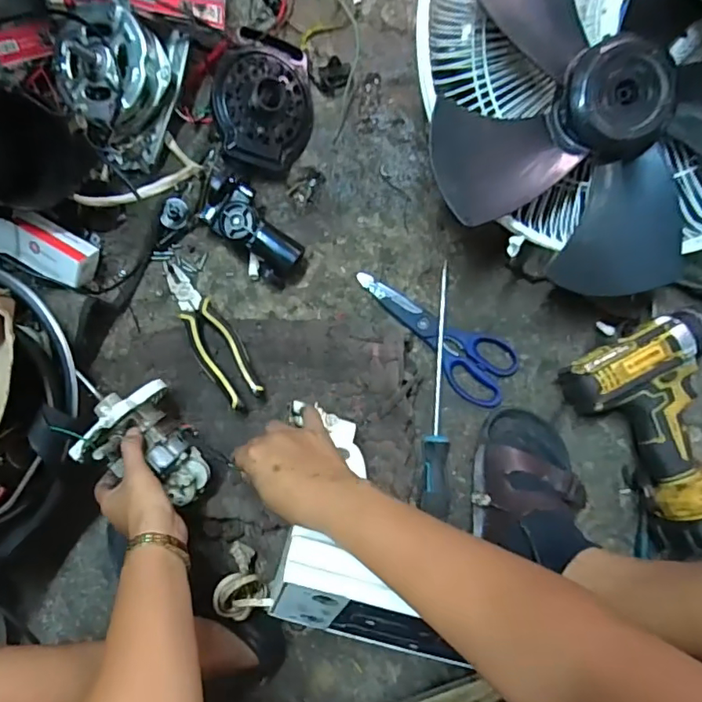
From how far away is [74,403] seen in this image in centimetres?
52.2

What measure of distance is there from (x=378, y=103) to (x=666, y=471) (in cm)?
50.1

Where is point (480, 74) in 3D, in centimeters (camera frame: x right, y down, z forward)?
(11.4, -26.0, 58.5)

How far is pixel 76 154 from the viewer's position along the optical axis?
1.836 feet

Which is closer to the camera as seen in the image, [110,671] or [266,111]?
[110,671]

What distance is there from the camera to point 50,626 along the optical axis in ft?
1.875

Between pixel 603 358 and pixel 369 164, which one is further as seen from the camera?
pixel 369 164

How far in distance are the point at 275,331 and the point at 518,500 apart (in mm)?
311

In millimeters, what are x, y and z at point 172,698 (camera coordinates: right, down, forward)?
(-111, 217, 292)

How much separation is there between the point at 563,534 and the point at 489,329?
234 mm

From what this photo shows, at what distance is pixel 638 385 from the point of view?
59.9 cm

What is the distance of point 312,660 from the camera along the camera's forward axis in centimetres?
59.5

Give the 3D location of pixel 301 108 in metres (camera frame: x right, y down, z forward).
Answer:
(-0.064, -0.265, 0.634)

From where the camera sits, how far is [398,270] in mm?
652

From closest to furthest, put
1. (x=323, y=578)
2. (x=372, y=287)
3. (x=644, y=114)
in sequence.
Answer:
(x=323, y=578) < (x=644, y=114) < (x=372, y=287)

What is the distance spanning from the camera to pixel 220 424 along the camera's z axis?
0.596 meters

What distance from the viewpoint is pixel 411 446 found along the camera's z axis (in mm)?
633

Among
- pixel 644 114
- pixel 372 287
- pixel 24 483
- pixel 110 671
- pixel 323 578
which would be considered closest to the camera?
pixel 110 671

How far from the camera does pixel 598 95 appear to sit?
54.9 centimetres

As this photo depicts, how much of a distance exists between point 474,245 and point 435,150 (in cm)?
14.8

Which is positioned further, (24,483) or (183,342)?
(183,342)

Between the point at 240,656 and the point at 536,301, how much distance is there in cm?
49.9

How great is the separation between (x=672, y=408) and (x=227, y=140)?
1.761 ft
